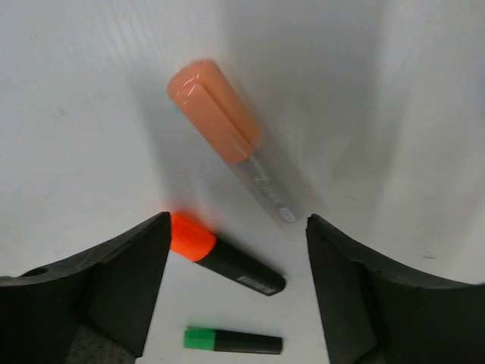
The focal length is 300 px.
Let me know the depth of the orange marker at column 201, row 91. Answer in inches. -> Approximately 4.5 inches.
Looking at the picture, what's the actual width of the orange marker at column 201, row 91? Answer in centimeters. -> Approximately 2.1 centimeters.
